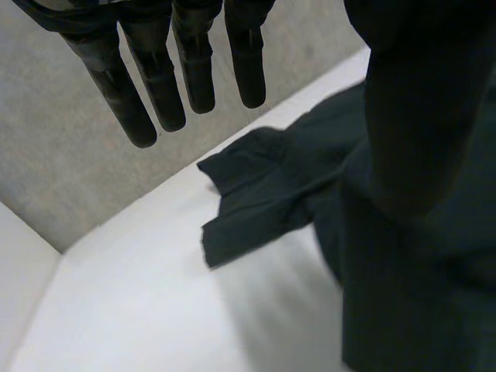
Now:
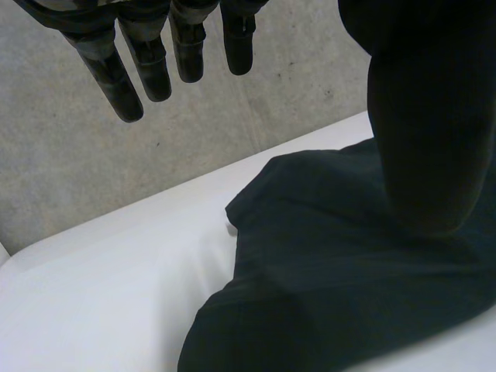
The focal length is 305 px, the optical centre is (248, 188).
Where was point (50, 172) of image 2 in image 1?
[74, 179]
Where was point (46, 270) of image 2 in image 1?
[94, 261]
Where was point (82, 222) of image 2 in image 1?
[112, 216]
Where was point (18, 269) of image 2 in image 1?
[72, 264]
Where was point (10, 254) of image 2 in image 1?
[61, 253]
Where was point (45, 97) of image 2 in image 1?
[51, 115]
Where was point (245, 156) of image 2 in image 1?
[240, 128]
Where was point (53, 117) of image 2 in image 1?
[63, 131]
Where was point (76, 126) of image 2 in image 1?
[84, 135]
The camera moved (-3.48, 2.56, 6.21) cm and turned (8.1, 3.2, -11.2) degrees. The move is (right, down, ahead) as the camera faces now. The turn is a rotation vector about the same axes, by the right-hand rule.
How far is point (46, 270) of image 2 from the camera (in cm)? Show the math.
Match in image 1: (94, 261)
Lens distortion: small
Corrected for the turn = (94, 261) rotated by (-8.1, -3.2, 11.2) degrees = (49, 275)
Disparity in y = 275 - 270 = 5 px, too small to triangulate
Estimated depth ≈ 45.8 cm
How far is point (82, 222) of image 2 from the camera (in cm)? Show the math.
Match in image 1: (112, 216)
Lens distortion: small
Corrected for the turn = (112, 216) rotated by (-8.1, -3.2, 11.2) degrees = (81, 231)
Disparity in y = 231 - 222 = 9 px, too small to triangulate
Estimated depth ≈ 63.6 cm
